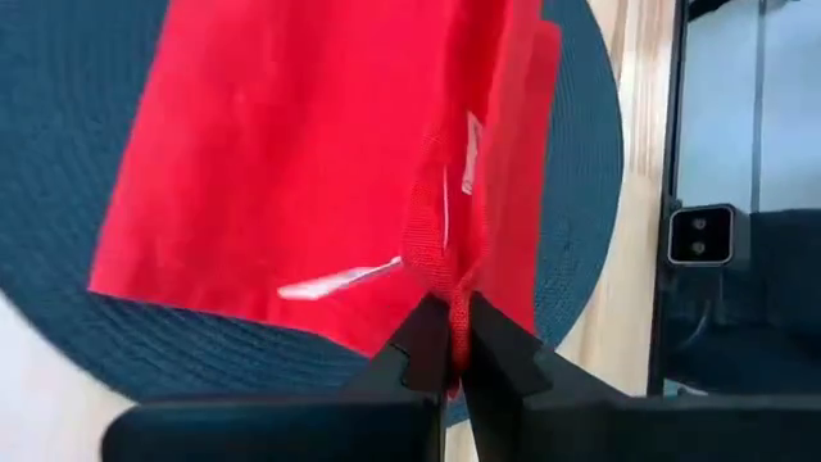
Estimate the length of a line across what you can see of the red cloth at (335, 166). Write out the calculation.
Real size ≈ 22.2 cm
Edges: (128, 147), (540, 186)
Apparent size = √((540 − 128)² + (186 − 147)²) = 414 px
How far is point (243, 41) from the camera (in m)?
0.190
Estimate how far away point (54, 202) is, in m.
0.160
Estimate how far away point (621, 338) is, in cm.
30.2
